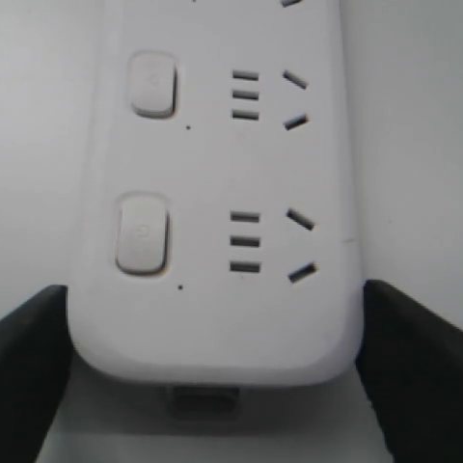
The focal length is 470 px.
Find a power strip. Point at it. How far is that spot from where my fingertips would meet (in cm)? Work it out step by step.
Where the fingertips would meet: at (217, 336), depth ≈ 12.0 cm
Power strip: at (217, 272), depth ≈ 11.3 cm
Forward = object depth - fingertip depth = 11.3 - 12.0 = -0.7 cm
Right of the fingertips ≈ 0.0 cm
Down from the fingertips ≈ -1.7 cm
Straight-line distance = √(forward² + right² + down²) = √((-0.7)² + 0.0² + (-1.7)²) = 1.8 cm
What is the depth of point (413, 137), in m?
0.169
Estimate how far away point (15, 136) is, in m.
0.147
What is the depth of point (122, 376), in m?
0.104
